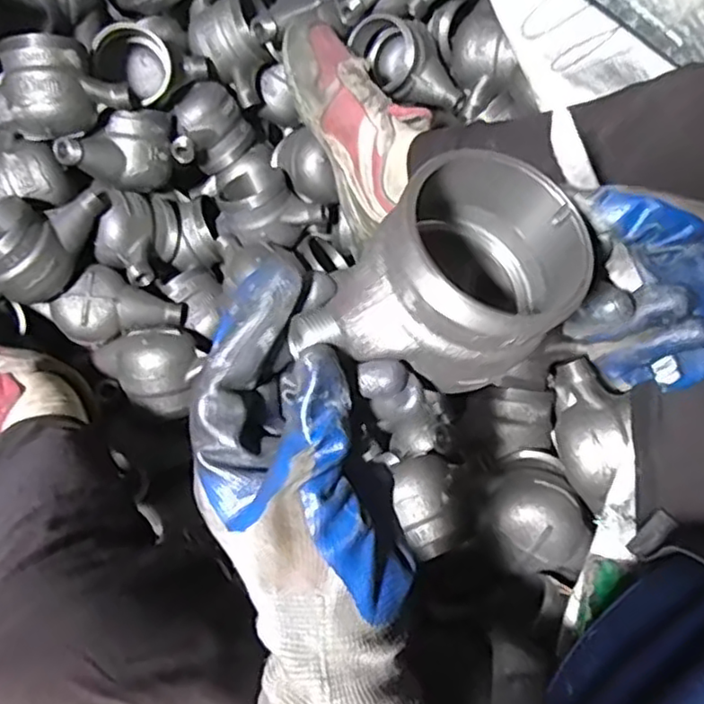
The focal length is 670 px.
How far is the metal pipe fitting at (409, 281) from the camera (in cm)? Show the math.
Edges: (526, 163), (360, 362)
Actual size ≈ 10.3 cm
Apparent size = √((526 − 360)² + (362 − 163)²) = 259 px
Distance from the camera = focal length × actual size / apparent size = 670 × 10.3 / 259 = 26.6 cm
